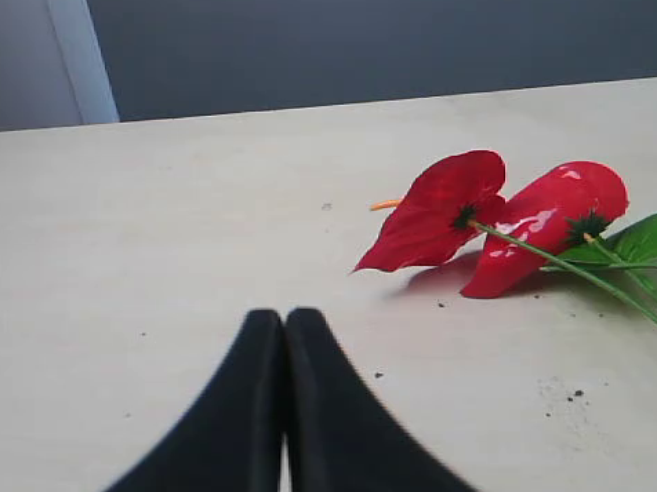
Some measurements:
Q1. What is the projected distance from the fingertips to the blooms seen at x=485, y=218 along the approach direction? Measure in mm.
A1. The blooms seen at x=485, y=218 is 288 mm ahead.

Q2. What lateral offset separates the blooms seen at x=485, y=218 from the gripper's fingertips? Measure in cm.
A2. Approximately 12.9 cm right.

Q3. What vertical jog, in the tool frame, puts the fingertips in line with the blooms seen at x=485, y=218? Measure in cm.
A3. Move 9.9 cm down.

